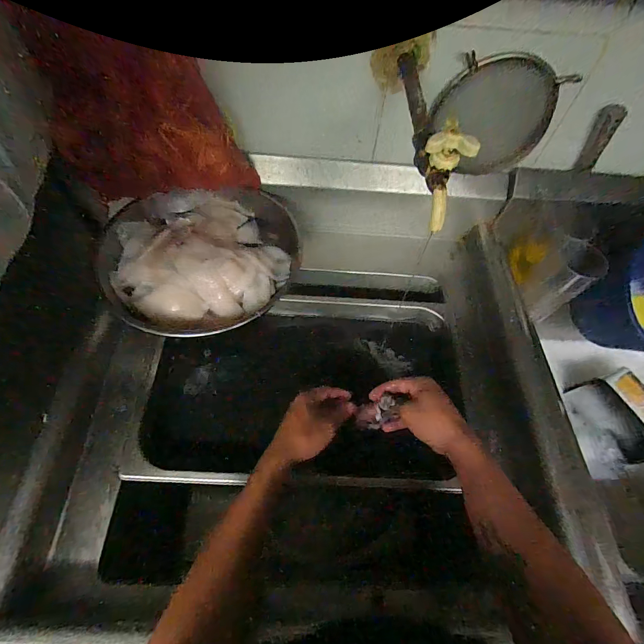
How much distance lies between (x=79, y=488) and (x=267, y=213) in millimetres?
521

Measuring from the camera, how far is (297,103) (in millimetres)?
603

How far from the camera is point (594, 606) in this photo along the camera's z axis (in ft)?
1.059

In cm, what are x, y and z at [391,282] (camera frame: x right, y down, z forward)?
(13.9, -8.0, 72.7)

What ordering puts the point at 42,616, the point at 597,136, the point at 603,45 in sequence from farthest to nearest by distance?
the point at 597,136 > the point at 603,45 > the point at 42,616

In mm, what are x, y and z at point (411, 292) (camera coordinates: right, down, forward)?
(178, -58, 721)

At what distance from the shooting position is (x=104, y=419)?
51.9 centimetres

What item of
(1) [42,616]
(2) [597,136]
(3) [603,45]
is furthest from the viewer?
(2) [597,136]

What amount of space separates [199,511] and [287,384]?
24.6 centimetres

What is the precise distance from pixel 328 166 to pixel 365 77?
0.473 ft

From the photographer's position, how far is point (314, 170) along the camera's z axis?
65.3cm

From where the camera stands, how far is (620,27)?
49.7 cm

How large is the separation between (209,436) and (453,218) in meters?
0.627

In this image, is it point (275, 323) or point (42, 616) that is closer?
point (42, 616)

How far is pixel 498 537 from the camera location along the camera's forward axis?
1.258ft

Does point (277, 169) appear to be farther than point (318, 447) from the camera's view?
Yes

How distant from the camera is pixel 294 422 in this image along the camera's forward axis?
0.473m

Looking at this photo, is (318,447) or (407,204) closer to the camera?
(318,447)

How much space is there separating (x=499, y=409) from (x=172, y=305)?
0.528 meters

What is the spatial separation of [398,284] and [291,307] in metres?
0.219

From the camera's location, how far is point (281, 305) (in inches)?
26.94

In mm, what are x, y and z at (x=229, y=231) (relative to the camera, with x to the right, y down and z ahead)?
(-161, -158, 629)

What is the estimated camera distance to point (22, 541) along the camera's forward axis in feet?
1.389
